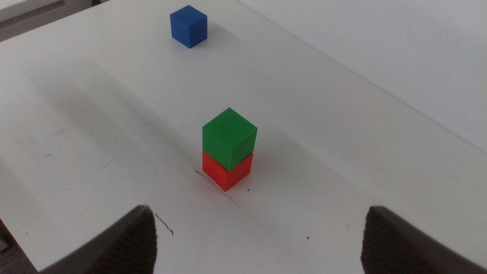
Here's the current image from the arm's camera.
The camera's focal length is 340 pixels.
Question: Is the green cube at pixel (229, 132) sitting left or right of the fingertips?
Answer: Left

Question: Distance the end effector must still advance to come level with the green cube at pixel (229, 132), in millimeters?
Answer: Roughly 301 millimeters

